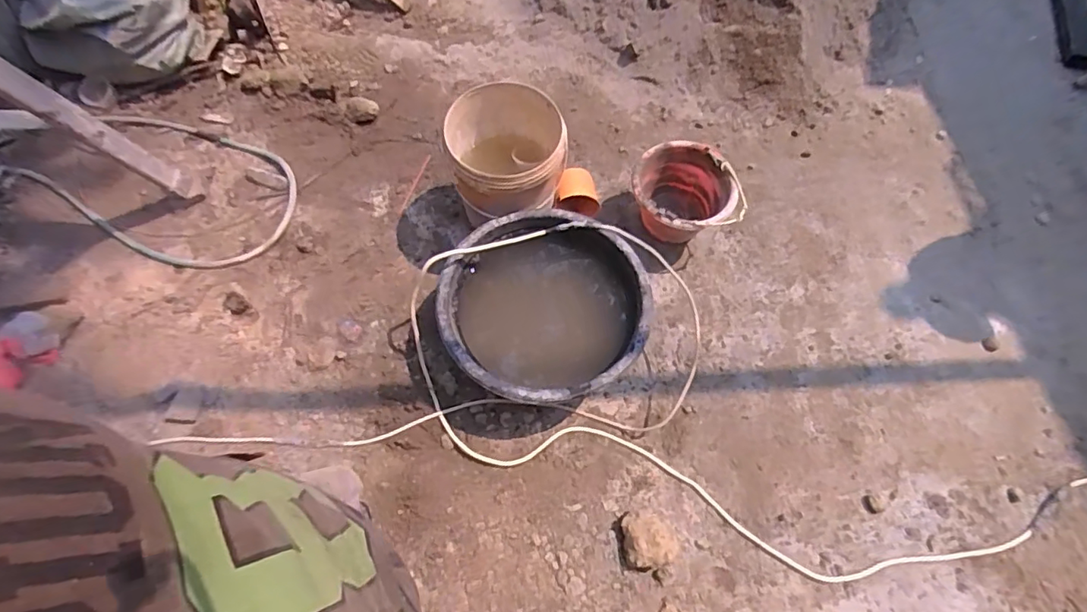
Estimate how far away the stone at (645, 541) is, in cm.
128.9
